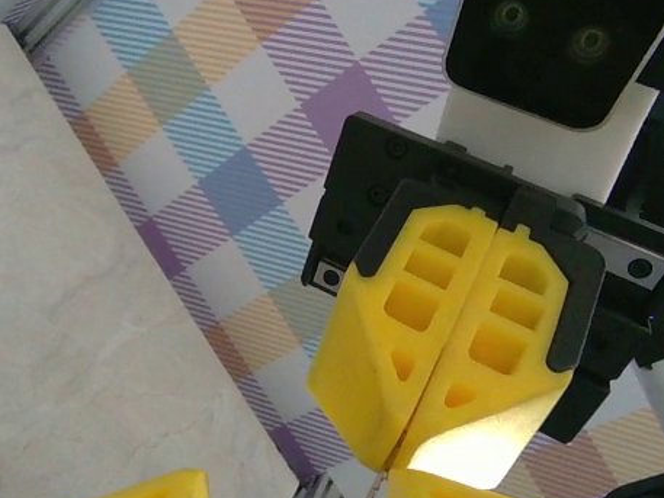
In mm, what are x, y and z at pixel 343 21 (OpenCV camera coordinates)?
(13, -268, 691)

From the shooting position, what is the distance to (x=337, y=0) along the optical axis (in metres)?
0.689

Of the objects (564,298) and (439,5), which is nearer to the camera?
(564,298)

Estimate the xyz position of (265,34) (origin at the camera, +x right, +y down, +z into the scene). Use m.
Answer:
(-0.083, -0.265, 0.715)

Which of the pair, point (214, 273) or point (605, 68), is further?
point (214, 273)

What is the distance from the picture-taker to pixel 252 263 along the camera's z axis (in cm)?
77.6

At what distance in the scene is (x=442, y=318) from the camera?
117mm

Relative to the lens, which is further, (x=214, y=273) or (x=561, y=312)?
(x=214, y=273)

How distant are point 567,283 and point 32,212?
23.02 inches

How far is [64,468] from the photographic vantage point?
1.494 feet

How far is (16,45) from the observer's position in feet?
2.336

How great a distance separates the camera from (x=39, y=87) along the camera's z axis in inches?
27.84

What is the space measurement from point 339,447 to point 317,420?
0.050 m

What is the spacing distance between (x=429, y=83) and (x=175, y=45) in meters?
0.330

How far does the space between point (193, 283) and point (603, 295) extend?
2.268 feet

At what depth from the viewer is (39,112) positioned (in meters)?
0.682

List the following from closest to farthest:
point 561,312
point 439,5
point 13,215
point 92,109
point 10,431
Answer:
point 561,312 < point 10,431 < point 13,215 < point 439,5 < point 92,109

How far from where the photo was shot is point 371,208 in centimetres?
17.3

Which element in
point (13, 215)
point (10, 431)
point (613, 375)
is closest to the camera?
point (613, 375)

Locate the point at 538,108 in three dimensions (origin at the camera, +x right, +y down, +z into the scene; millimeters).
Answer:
(50, -34, 144)

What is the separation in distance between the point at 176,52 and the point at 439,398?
0.735 m

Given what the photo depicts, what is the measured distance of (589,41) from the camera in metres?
0.131
